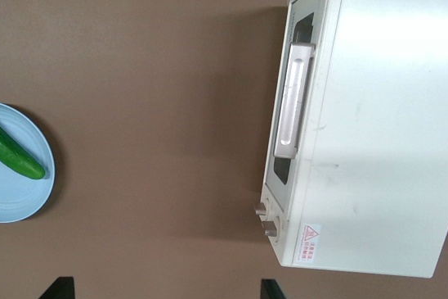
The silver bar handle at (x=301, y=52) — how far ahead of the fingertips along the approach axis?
Around 22.2 cm to go.

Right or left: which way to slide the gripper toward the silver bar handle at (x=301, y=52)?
Right, that's it.

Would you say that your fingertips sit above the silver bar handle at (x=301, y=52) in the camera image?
No.

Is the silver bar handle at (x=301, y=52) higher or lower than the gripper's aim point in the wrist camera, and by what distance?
Estimate: 16.0 cm up.

